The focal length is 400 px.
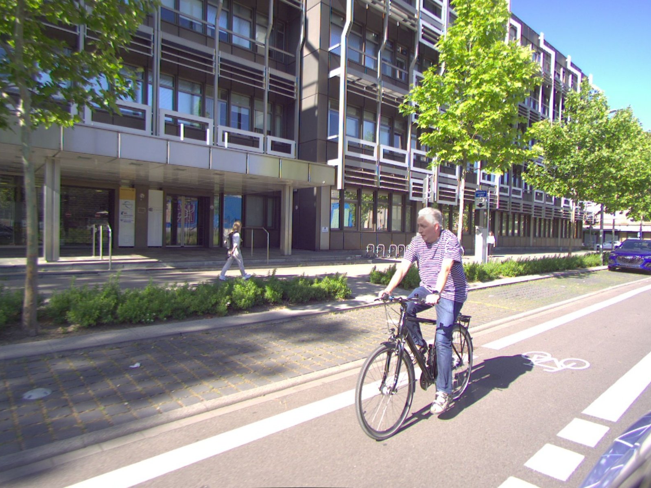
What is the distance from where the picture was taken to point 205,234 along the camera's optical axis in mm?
18381

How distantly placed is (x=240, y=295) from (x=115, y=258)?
19.6 ft

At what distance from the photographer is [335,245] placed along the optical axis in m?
19.4

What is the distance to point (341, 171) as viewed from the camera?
59.0ft

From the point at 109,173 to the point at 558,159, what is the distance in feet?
65.8

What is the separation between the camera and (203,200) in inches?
727

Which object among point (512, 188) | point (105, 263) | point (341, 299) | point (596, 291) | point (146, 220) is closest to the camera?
point (341, 299)

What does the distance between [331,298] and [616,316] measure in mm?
5701

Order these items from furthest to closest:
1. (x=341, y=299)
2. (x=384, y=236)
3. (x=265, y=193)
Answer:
(x=384, y=236), (x=265, y=193), (x=341, y=299)

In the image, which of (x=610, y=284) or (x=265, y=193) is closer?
(x=610, y=284)

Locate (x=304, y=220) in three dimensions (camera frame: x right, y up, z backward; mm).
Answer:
(-1061, 1074, -19305)

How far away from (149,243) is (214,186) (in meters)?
3.52

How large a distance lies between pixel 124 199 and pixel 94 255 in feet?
15.1

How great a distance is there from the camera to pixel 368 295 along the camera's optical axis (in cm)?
931

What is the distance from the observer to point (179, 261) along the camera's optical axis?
1180 centimetres

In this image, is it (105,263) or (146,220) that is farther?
(146,220)

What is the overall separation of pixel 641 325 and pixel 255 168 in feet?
32.9

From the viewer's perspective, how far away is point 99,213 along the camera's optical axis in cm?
1547

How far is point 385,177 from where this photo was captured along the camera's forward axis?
21666 millimetres

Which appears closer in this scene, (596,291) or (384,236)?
(596,291)

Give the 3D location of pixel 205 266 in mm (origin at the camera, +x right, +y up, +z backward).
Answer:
(-3639, -669, -11997)

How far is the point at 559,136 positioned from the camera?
19.9 meters

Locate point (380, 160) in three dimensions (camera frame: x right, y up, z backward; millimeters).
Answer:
(2867, 4246, -21443)
